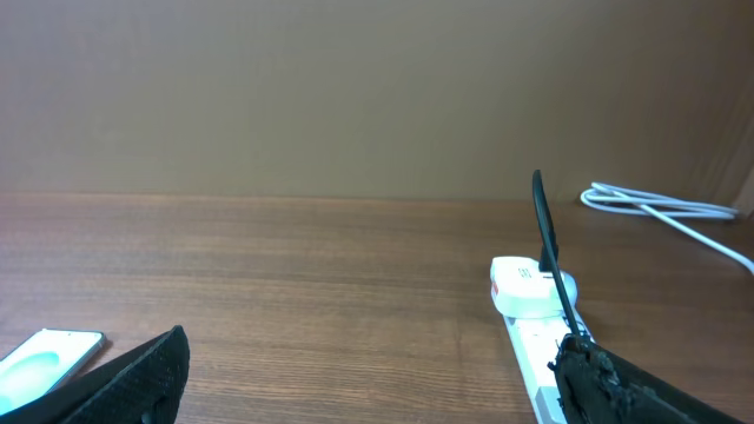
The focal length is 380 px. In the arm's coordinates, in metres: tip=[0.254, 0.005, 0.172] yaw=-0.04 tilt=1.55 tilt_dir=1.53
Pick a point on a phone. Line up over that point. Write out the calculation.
Phone: at (45, 360)
Going straight down, the gripper lands: below the image
Error right in the image: about -0.275 m
Error up in the image: about 0.160 m
Image right, in the arm's axes = (cos(yaw), sin(yaw)) = (cos(-0.04), sin(-0.04)) = (0.999, -0.040)
Image up, in the arm's axes = (-sin(yaw), cos(yaw)) = (0.040, 0.999)
Move = error right * image right + error up * image up = -0.275 * (0.999, -0.040) + 0.160 * (0.040, 0.999) = (-0.268, 0.171) m
New position = tip + move = (0.254, 0.005) + (-0.268, 0.171) = (-0.014, 0.176) m
Length of the move = sqrt((-0.268)^2 + 0.171^2) = 0.318 m
Lined up before the move (within 0.02 m)? 0.318 >= 0.02, so no
